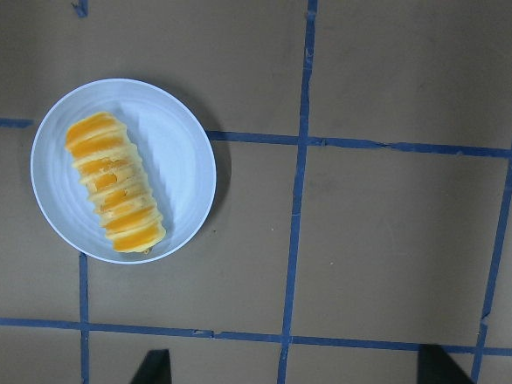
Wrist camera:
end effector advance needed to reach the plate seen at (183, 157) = 304 millimetres
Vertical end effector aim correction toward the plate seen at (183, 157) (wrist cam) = up
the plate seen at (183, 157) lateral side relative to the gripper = left
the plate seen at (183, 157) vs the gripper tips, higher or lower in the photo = higher
